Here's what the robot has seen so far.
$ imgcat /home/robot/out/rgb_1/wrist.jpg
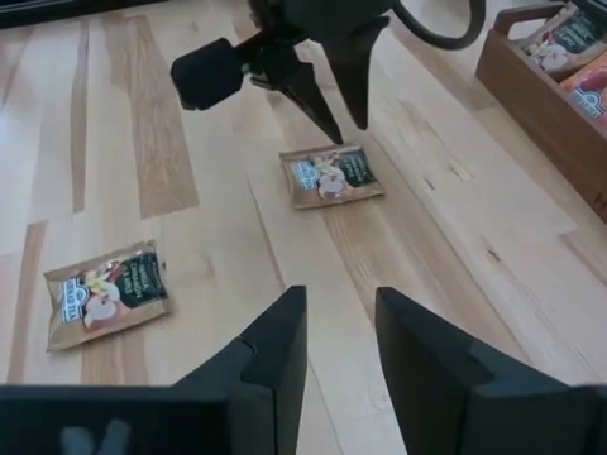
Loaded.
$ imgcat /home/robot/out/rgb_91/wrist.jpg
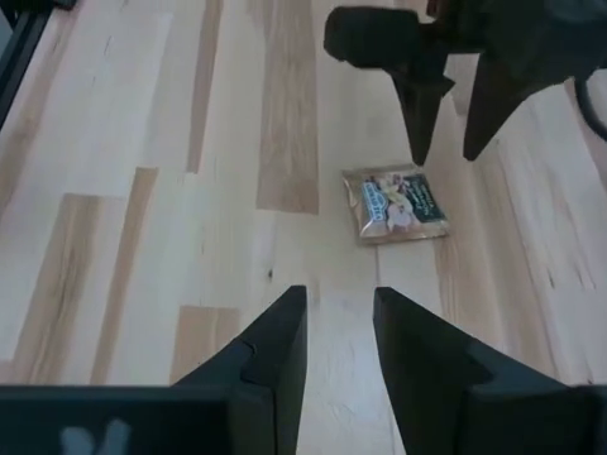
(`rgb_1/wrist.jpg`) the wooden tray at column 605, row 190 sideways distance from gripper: 8.3 inches to the right.
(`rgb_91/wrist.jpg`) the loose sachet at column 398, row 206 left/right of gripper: Right.
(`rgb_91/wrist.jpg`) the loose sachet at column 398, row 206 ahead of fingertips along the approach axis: 8.1 inches.
